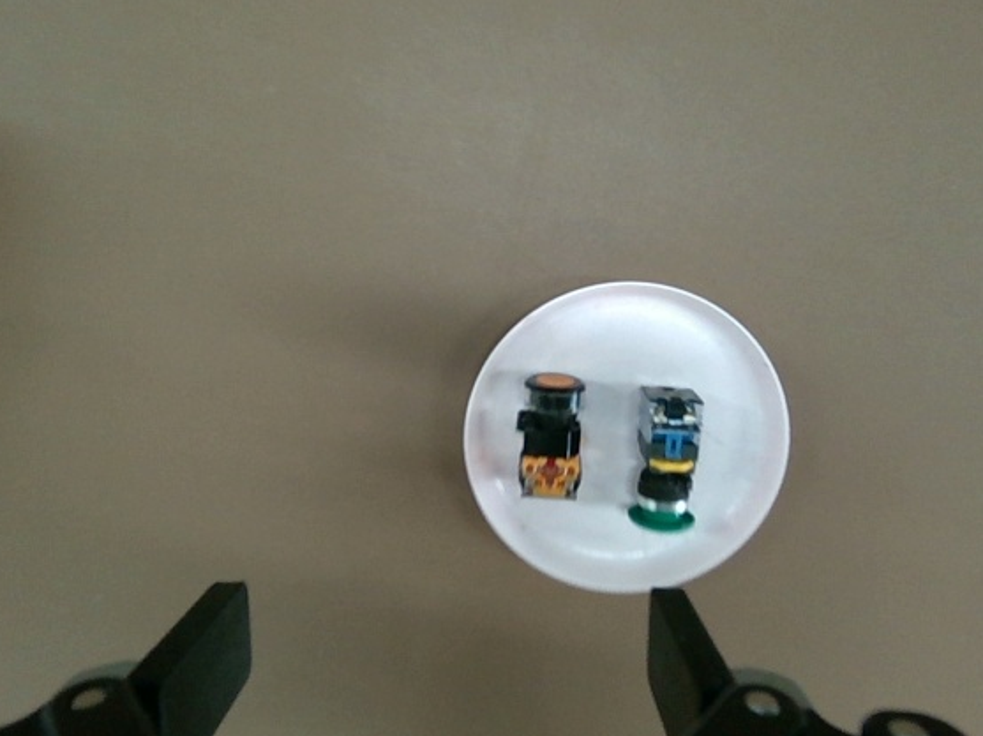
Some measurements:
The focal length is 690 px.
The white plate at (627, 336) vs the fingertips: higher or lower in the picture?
higher

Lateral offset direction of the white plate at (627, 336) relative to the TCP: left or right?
right

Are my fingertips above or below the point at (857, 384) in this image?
below

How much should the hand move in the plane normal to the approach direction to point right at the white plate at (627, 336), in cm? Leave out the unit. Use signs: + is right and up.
(8.6, 4.4)

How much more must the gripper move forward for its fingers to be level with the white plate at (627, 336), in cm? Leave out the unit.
23.3

